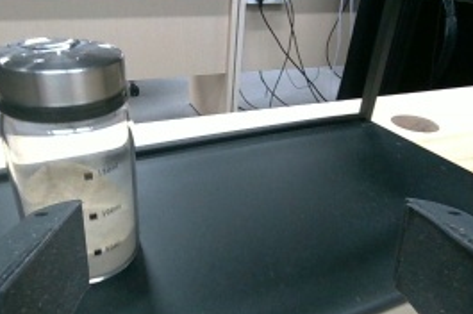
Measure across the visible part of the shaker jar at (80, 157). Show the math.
True span ~ 5.3 cm
Edge pixels: (10, 169), (133, 149)
Apparent span = sqrt((133 - 10)**2 + (169 - 149)**2) = 125 px
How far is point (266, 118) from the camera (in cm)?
41.6
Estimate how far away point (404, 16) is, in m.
1.278
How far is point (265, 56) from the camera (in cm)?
161.6
